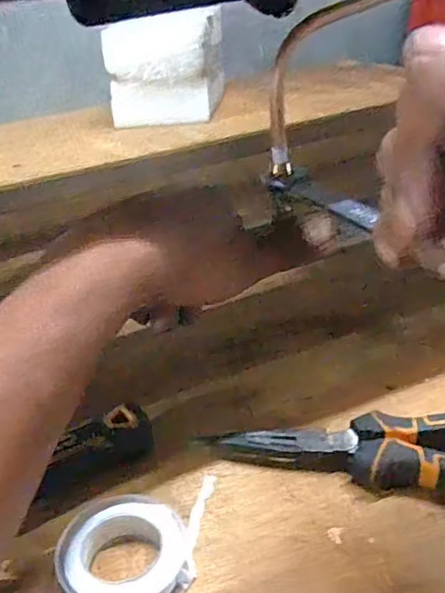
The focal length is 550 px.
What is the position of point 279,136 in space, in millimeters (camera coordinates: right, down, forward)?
(31, -89, 334)

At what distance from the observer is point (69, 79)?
1.268 meters

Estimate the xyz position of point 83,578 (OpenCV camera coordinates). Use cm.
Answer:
(-6.3, 12.9, 23.4)

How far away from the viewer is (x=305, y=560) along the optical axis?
25.7 centimetres

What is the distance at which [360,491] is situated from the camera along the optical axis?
0.292 m

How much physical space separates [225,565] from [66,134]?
99.7 centimetres

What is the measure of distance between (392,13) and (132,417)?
1.396 m

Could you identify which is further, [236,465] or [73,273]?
[236,465]

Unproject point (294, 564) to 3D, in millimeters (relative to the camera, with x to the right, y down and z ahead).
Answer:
(35, 129, 255)

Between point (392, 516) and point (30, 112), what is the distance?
1.215m

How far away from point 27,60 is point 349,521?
1210 millimetres

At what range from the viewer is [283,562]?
0.841 feet

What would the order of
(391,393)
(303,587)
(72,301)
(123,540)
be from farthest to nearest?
1. (391,393)
2. (123,540)
3. (303,587)
4. (72,301)

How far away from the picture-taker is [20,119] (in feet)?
4.102

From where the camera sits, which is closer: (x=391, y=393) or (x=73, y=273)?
(x=73, y=273)

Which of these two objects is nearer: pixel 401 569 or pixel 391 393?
pixel 401 569

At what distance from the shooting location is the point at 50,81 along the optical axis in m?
1.251

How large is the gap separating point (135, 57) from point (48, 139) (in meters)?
0.220

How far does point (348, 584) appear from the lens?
245 millimetres

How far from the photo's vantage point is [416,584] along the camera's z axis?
24.5 centimetres

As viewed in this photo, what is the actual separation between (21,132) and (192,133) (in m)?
0.422

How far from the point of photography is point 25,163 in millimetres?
932

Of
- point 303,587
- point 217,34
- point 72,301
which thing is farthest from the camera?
point 217,34
